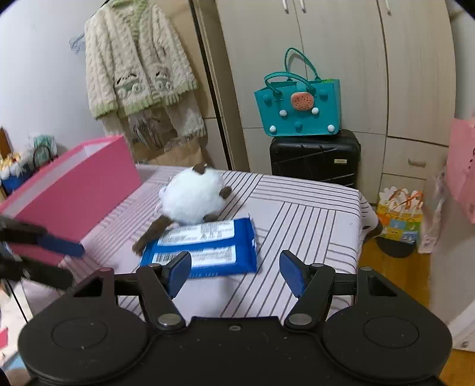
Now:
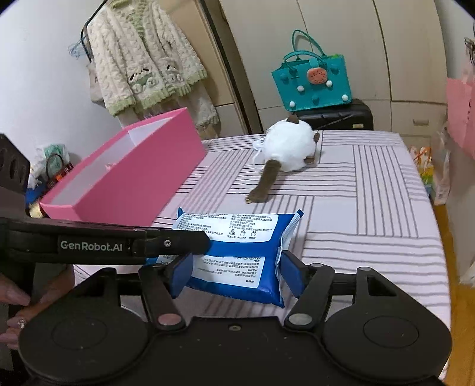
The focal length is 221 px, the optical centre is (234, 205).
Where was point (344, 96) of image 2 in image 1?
[331, 127]
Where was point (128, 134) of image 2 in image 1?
[83, 150]
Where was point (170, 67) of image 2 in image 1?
[160, 74]
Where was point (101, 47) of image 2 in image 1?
[93, 47]
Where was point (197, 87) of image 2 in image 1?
[187, 96]
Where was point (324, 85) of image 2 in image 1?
[309, 111]
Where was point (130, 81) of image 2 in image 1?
[116, 85]
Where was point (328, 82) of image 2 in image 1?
[314, 109]
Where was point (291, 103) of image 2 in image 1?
[272, 127]
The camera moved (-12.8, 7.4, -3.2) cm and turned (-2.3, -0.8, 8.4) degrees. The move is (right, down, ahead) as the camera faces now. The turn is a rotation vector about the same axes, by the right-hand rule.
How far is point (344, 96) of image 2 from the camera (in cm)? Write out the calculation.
Match in image 1: (331, 127)
Lens distortion: too large to triangulate
Depth by eye ≈ 72.2 cm
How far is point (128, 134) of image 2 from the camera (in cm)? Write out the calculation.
Match in image 1: (83, 150)
Lens distortion: too large to triangulate
Depth by eye ≈ 48.5 cm
